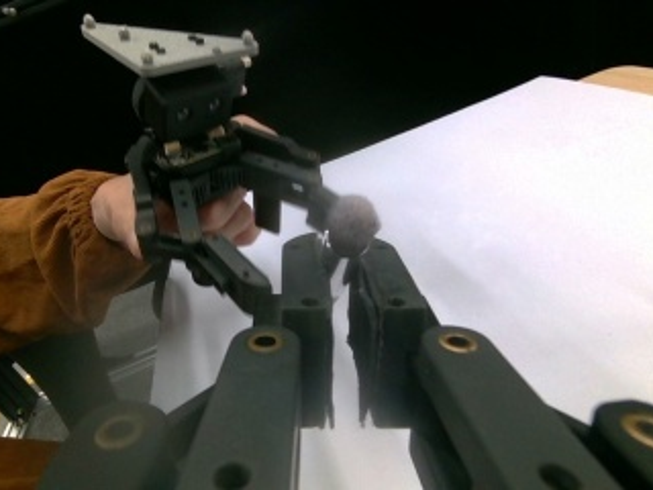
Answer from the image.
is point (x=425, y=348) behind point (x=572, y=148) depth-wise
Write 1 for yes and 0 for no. 0
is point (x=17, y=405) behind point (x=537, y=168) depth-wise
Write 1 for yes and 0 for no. 1
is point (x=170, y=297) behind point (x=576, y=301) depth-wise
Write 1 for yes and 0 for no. 1
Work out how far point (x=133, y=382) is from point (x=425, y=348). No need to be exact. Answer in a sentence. It comes to 59 inches.
